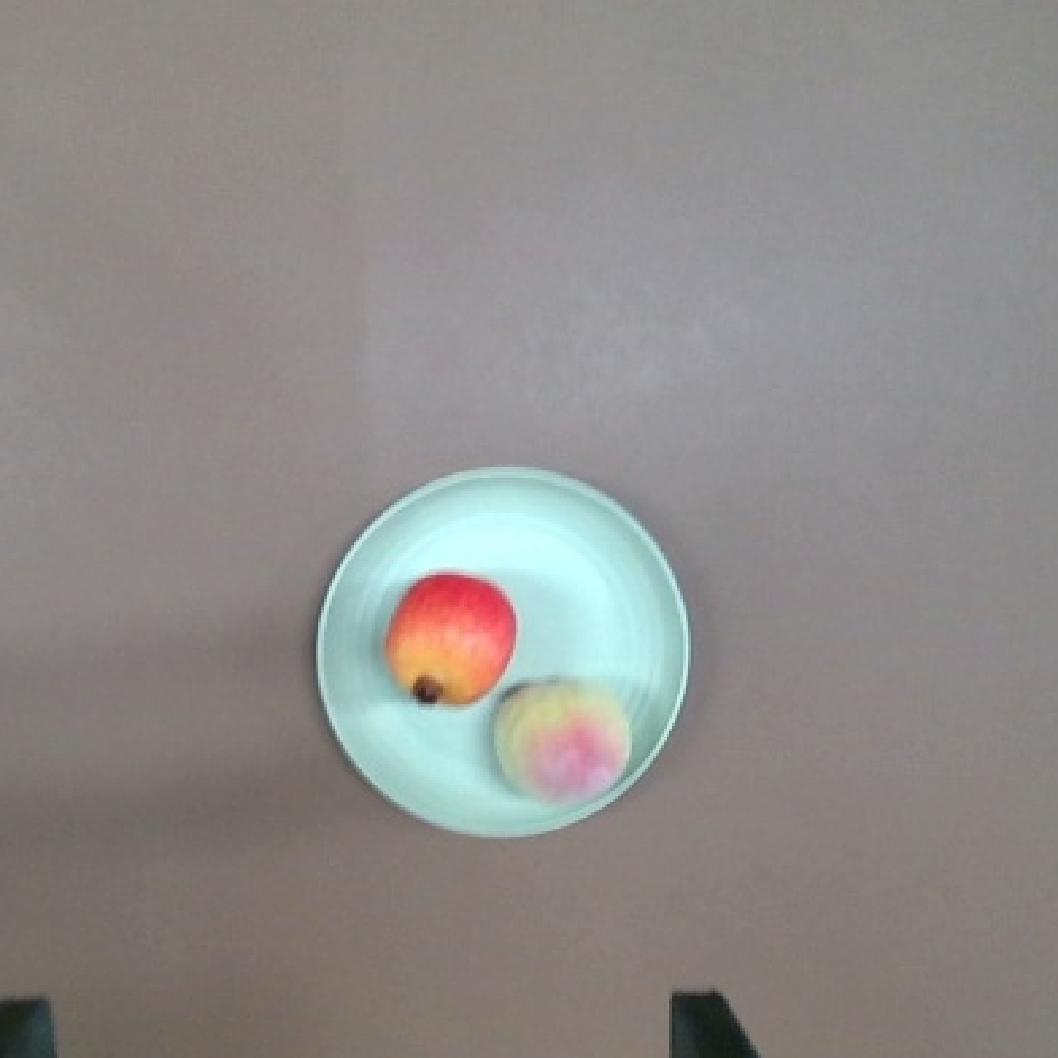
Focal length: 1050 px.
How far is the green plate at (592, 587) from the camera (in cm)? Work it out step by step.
Physical size ≈ 22.8 cm
Edges: (373, 783), (634, 521)
Size in the image = sqrt((634 - 373)^2 + (783 - 521)^2) = 370 px
Distance from the camera = focal length * physical size / size in the image = 1050 * 22.8 / 370 = 64.7 cm
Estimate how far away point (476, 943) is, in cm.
68.9
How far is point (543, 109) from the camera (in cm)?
60.5
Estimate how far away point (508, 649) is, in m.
0.60
